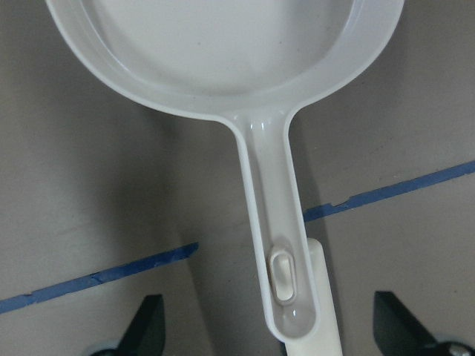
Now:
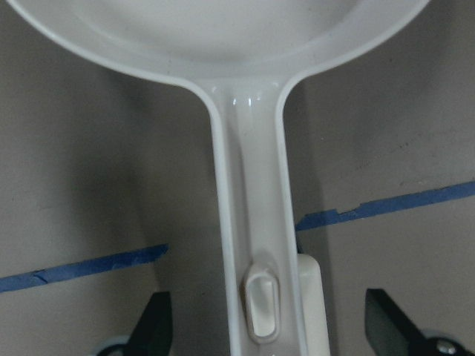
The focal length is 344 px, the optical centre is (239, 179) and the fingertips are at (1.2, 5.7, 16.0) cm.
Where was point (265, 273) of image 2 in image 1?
[283, 251]
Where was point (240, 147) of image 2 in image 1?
[257, 161]
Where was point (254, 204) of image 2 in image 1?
[273, 201]
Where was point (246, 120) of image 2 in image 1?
[260, 140]
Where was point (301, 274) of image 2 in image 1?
[308, 253]
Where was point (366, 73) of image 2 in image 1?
[344, 94]
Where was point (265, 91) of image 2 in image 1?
[274, 117]
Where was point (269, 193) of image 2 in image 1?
[284, 193]
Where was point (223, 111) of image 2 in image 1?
[245, 134]
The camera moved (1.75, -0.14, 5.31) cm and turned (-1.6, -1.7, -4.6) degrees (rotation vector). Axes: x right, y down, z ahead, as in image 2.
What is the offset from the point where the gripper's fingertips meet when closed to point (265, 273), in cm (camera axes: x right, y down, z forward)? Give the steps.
Match in image 1: (283, 251)
Lens distortion: small
Without the rotation = (283, 251) rotated by (1.6, 1.7, 4.6) degrees = (288, 245)
Disparity in y = 245 - 273 = -28 px
Pixels from centre = 245 - 179 = 66 px
Depth = (focal length · move down - pixels from centre · move ahead) / disparity = (344 · (-0.14) - 66 · 5.31) / (-28) = (-48.16 - 350.46) / (-28) = -398.62 / (-28) = 14.2 cm
Right of the camera = (x - centre x) · depth / focal length = (265 - 239) · 14.2 / 344 = 1.1 cm
Down from the camera = (y - centre y) · depth / focal length = (273 - 179) · 14.2 / 344 = 3.9 cm
From the fingertips = (right, down, depth) - fingertips = (1.1, 3.9, 14.2) - (1.2, 5.7, 16.0) = (-0.1, -1.8, -1.8) cm
Would closing now pinch that exact spot? no
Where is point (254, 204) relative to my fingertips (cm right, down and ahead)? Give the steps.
Match in image 1: (273, 201)
Lens distortion: small
Without the rotation = (273, 201) rotated by (1.6, 1.7, 4.6) degrees = (282, 195)
Disparity in x = 282 - 254 = 28 px
Pixels from centre = 282 - 239 = 43 px
Depth = (focal length · move right - pixels from centre · move ahead) / disparity = (344 · 1.75 - 43 · 5.31) / 28 = (602 - 228.33) / 28 = 373.67 / 28 = 13.3 cm
Right of the camera = (x - centre x) · depth / focal length = (254 - 239) · 13.3 / 344 = 0.6 cm
Down from the camera = (y - centre y) · depth / focal length = (204 - 179) · 13.3 / 344 = 1.0 cm
From the fingertips = (right, down, depth) - fingertips = (0.6, 1.0, 13.3) - (1.2, 5.7, 16.0) = (-0.6, -4.7, -2.7) cm
Would closing now pinch that exact spot? no
